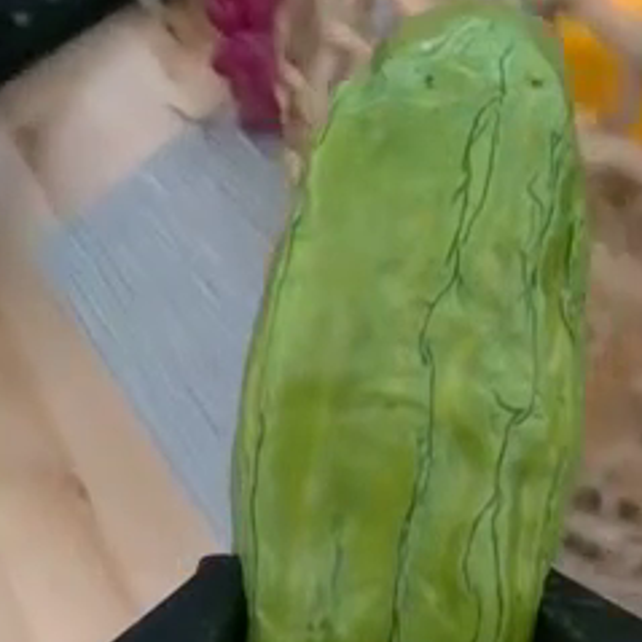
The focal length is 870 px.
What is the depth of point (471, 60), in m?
0.096
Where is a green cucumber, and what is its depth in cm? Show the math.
Position in the image: (406, 463)
Opposite edges: (234, 453), (572, 471)
Apparent size = sqrt((572 - 234)**2 + (471 - 453)**2) = 338 px
True size ~ 3.6 cm
Depth = focal length * true size / apparent size = 870 * 3.6 / 338 = 9.3 cm
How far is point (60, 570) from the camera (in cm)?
36.3
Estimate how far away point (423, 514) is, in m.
0.088
